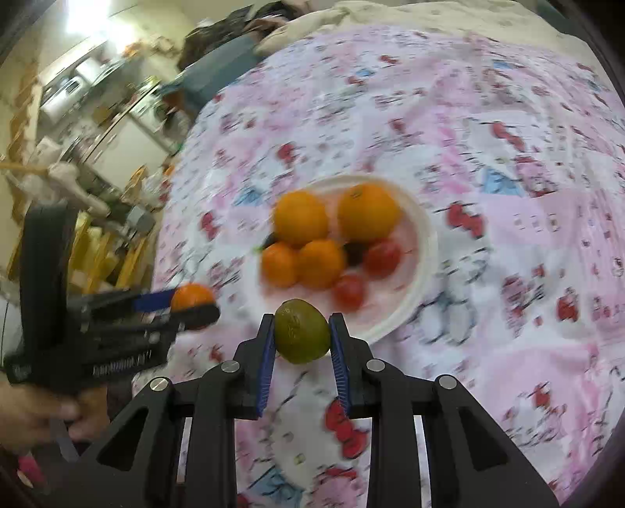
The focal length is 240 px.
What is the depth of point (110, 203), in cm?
164.5
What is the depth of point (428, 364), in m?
0.154
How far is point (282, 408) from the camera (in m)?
0.194
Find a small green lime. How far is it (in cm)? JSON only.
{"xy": [302, 330], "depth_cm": 10.8}
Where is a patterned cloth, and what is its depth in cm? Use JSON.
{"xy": [465, 96], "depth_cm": 24.4}
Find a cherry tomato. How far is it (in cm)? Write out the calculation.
Location: (385, 254)
Endpoints: (367, 273), (397, 243)
Apparent size = √((397 − 367)² + (273 − 243)²) = 42 px
Physical size ≈ 3.8 cm
Depth = focal length × physical size / apparent size = 240 × 3.8 / 42 = 21.7 cm
